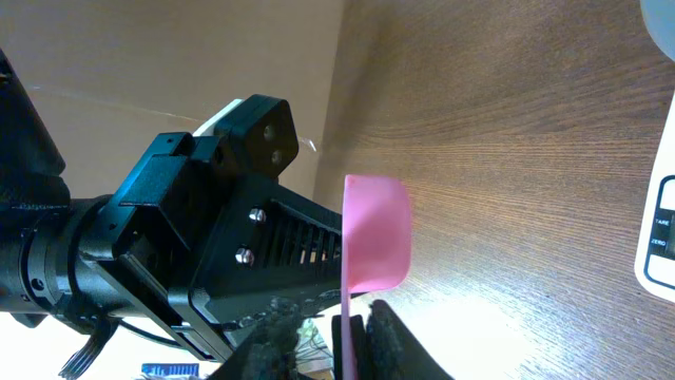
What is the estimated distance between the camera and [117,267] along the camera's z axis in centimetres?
11.5

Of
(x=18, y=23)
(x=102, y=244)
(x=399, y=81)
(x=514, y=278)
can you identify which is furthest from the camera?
(x=18, y=23)

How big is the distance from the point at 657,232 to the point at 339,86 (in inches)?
27.42

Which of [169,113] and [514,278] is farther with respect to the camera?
[169,113]

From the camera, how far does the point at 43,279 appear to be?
0.14 meters

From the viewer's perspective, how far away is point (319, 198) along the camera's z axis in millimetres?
827

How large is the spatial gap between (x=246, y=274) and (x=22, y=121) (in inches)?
4.50

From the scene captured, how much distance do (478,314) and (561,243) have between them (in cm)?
10.3

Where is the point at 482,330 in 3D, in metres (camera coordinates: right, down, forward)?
(0.129, 0.124, 0.298)

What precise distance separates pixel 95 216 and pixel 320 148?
2.391 ft

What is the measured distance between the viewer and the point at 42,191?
0.15m

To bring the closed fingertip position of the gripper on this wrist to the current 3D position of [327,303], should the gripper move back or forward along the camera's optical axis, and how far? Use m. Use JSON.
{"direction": "forward", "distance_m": 0.045}

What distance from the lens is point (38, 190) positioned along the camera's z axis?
0.15m

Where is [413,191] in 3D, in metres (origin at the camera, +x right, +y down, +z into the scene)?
(0.101, 0.003, 0.436)

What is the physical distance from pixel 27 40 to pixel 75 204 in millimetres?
778

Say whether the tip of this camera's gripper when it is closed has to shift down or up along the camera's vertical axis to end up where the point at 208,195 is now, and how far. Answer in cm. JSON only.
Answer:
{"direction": "up", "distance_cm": 3.2}

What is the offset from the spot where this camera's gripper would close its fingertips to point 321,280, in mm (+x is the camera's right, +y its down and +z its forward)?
(-5, 0, 36)

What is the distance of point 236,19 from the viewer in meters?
0.77

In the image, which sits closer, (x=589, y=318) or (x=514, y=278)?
(x=589, y=318)

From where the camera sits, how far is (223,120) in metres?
0.19

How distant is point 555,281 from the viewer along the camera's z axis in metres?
0.24

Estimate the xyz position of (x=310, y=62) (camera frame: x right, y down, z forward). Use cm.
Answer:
(-5.9, -30.9, 83.4)

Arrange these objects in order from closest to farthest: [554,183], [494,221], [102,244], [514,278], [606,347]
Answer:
[102,244]
[606,347]
[554,183]
[514,278]
[494,221]

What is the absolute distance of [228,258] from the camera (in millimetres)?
132

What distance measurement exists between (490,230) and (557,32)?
17.0cm

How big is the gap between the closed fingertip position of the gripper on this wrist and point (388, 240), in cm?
3.9
